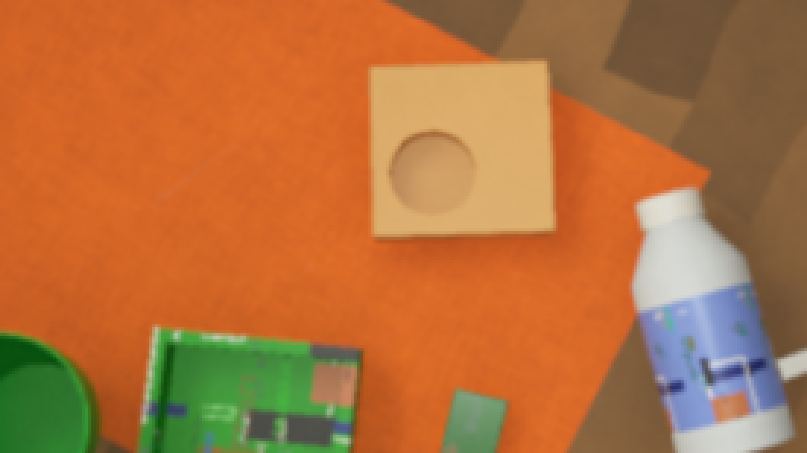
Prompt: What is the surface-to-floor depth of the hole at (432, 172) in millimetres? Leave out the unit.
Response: 15

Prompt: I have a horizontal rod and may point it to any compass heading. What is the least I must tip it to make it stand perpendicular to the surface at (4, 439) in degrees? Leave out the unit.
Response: 90

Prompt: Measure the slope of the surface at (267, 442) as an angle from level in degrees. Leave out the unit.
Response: 0

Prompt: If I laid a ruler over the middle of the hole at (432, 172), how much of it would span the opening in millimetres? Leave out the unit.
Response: 41

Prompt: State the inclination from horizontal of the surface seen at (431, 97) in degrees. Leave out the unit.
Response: 0

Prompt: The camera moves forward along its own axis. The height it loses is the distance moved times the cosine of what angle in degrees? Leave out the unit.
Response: 6

